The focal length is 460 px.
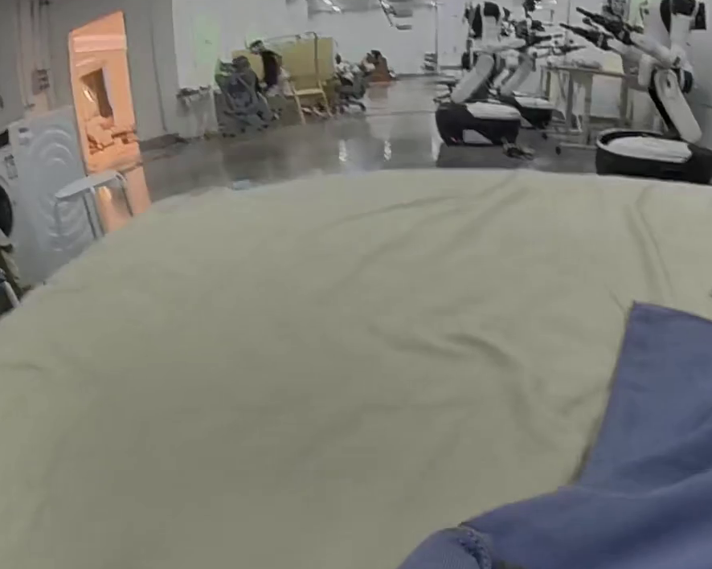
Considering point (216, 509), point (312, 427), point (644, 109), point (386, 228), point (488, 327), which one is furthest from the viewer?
point (644, 109)

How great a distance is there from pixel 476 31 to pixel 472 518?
13.085ft

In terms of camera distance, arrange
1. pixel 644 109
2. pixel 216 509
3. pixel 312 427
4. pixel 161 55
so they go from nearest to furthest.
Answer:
pixel 216 509
pixel 312 427
pixel 644 109
pixel 161 55

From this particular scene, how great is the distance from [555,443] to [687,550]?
0.378 ft

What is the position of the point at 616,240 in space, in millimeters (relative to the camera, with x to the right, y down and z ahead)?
(338, -69, 538)

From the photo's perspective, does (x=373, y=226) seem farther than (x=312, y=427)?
Yes

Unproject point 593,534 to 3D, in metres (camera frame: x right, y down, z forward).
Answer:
(0.097, 0.105, 0.153)

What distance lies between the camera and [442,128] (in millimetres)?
3753

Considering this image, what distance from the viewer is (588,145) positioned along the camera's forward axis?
3740 mm

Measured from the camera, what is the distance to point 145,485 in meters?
0.271

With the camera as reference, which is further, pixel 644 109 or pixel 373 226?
pixel 644 109

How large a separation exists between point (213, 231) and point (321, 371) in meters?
0.478

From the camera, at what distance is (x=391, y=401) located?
0.310 m

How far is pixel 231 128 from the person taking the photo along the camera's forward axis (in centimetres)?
638.4

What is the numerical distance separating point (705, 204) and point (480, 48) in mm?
3282

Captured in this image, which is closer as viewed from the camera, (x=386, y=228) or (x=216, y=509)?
(x=216, y=509)

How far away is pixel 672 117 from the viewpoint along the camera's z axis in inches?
84.65

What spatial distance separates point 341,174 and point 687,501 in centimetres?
91.6

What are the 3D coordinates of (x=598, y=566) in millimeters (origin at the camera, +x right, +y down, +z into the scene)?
(96, 117, 144)

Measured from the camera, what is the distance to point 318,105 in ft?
23.163

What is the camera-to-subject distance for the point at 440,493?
0.231 metres

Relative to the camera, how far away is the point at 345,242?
60.6 cm

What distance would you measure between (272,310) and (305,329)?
0.060m
